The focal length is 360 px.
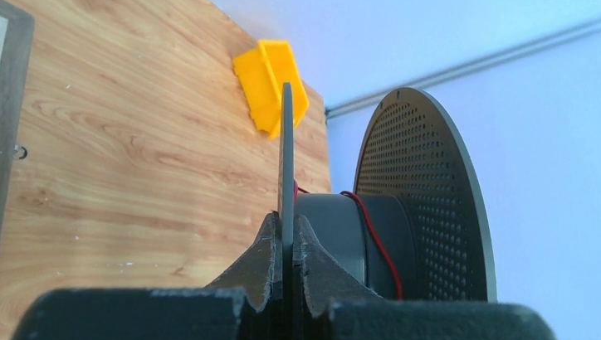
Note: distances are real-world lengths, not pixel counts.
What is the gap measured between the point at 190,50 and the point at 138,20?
100mm

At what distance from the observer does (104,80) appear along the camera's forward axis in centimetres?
44.9

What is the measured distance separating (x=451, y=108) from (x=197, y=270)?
29.57 inches

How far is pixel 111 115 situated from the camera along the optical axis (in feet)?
1.468

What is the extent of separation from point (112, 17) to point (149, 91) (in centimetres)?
10.5

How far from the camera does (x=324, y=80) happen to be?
0.976 m

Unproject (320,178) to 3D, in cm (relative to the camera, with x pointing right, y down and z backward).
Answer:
(5.2, 2.3, -92.6)

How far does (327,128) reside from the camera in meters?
1.122

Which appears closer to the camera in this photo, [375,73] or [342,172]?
[375,73]

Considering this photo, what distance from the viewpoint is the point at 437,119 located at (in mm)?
147

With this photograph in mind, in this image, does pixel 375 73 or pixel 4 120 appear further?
pixel 375 73

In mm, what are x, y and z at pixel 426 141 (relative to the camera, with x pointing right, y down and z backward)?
(54, -12, -155)

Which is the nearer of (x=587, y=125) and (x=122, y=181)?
(x=122, y=181)

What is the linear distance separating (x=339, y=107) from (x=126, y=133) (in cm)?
73.4

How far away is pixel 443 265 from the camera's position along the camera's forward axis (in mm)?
135

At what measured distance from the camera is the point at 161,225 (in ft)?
1.556

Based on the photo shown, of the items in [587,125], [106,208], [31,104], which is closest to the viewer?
[31,104]

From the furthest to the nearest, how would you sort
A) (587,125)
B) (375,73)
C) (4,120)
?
(375,73) > (587,125) > (4,120)

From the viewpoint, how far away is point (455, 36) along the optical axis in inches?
33.23

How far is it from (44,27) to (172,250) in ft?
1.003

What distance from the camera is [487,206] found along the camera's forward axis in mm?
838

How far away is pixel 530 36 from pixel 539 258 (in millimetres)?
512

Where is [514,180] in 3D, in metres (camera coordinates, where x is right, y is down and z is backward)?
(0.486, 0.024, -0.824)
